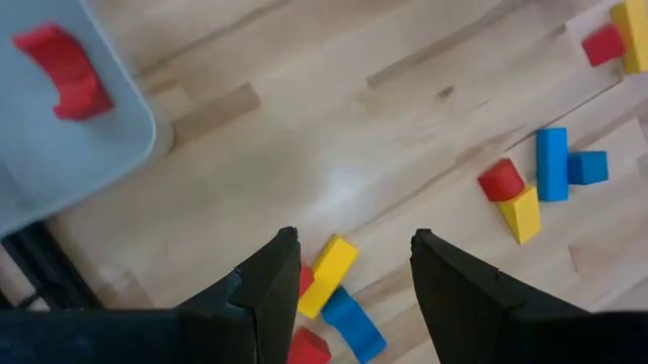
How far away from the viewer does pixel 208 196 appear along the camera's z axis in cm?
28.7

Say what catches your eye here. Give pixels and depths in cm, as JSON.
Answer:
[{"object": "yellow bar", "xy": [326, 273], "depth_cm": 29.4}, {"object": "blue bar", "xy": [352, 323], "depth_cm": 30.4}, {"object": "red block", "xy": [66, 69], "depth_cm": 24.3}]

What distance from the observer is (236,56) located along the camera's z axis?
282mm

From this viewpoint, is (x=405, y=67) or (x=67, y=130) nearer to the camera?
(x=67, y=130)

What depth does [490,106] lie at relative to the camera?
1.083 feet

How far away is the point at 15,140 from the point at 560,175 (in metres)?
0.490

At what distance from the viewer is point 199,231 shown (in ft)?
0.944

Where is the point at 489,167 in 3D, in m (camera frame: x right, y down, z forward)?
(0.167, -0.018, 0.335)

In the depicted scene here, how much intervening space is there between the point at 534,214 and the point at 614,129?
5.70 inches

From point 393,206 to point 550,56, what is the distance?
0.231 m

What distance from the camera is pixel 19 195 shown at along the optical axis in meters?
0.252

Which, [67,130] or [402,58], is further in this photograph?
[402,58]

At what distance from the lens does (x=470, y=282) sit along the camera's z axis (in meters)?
0.069

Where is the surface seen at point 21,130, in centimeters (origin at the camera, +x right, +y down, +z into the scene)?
(-23.9, -4.2, 25.5)

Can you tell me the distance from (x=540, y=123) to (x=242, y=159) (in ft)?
1.006

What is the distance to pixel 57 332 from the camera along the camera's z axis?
0.119ft

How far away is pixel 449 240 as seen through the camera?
332 mm

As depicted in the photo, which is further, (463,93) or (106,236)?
(463,93)
